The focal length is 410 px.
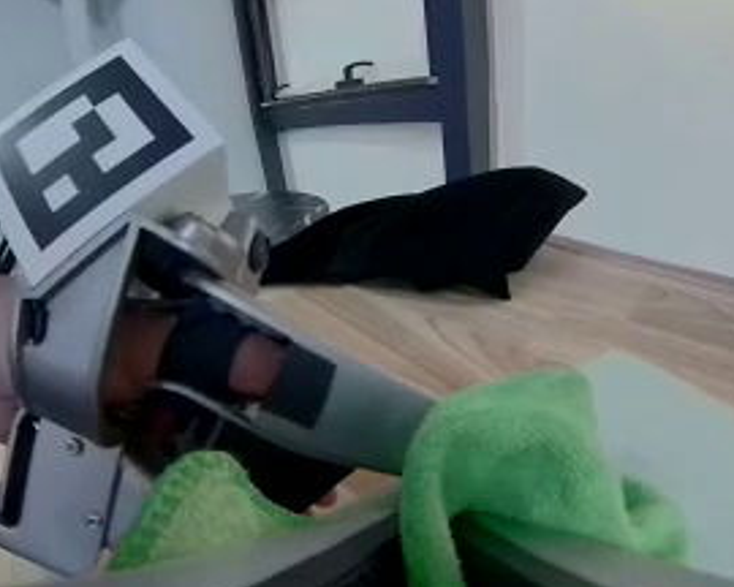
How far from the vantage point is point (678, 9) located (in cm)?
50.0

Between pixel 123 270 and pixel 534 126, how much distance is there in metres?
0.905

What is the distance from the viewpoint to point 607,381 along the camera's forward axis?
152mm

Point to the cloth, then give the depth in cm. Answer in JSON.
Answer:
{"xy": [512, 468], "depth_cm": 9.0}

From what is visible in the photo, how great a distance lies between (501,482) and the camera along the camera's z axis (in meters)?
0.090

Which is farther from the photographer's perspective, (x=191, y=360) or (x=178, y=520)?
(x=191, y=360)

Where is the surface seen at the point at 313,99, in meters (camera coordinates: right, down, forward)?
(-0.176, -0.606, 1.244)

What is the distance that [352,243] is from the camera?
39.1 centimetres

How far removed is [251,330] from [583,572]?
9.6cm

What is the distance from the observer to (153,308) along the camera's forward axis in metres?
0.114

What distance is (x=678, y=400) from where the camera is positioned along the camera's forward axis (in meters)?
0.133

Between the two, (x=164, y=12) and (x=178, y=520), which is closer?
(x=178, y=520)

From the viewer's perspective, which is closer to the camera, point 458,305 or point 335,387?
point 335,387

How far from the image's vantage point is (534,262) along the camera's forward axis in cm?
39.5

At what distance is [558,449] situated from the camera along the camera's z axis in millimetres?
87

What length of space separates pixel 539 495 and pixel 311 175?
147.1 centimetres

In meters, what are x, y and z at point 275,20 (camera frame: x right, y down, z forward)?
(-0.343, -0.954, 1.321)

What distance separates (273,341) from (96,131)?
8.0cm
